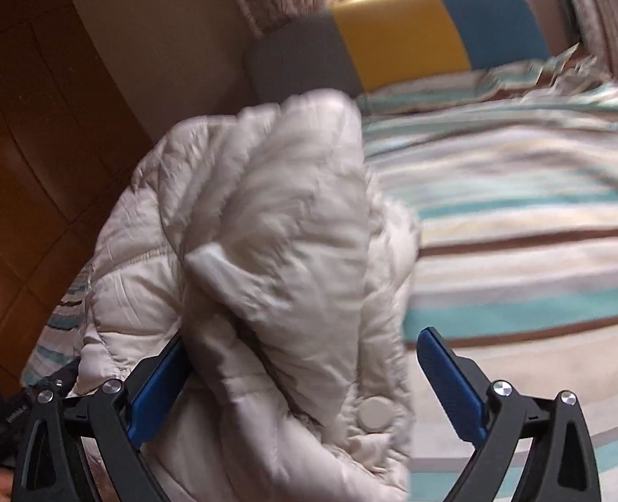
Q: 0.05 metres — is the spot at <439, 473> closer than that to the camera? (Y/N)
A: N.
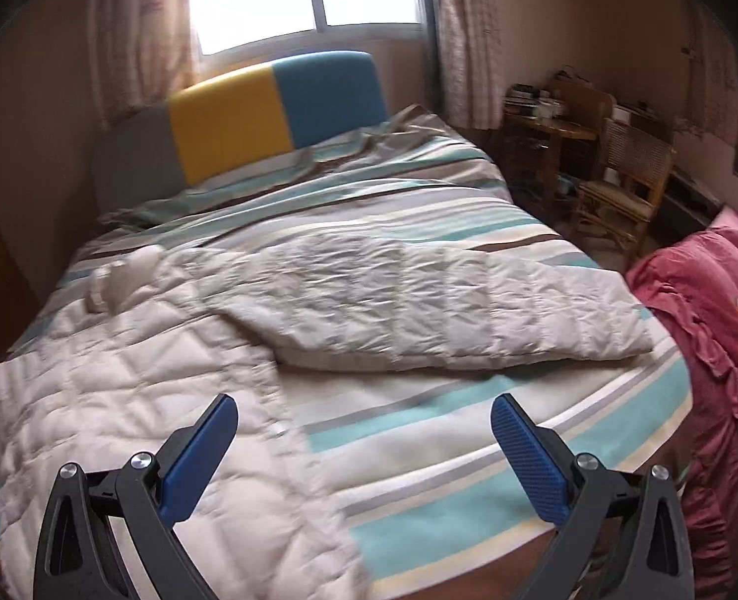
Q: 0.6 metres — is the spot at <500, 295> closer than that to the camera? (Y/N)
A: Y.
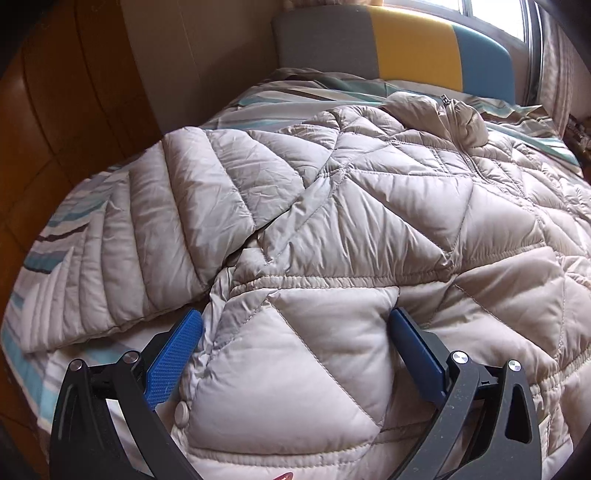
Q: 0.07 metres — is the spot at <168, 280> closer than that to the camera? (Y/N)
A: N.
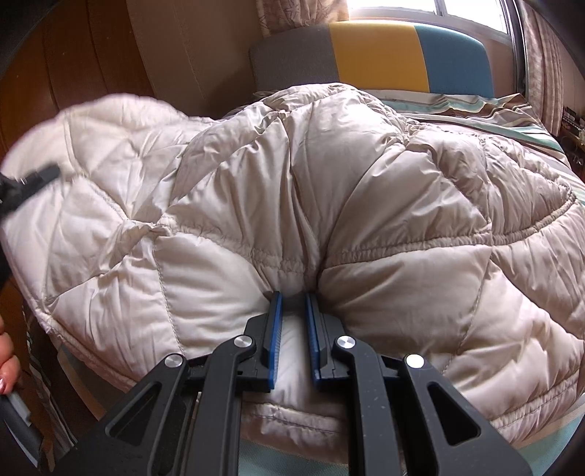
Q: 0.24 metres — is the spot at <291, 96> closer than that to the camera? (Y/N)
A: Y.
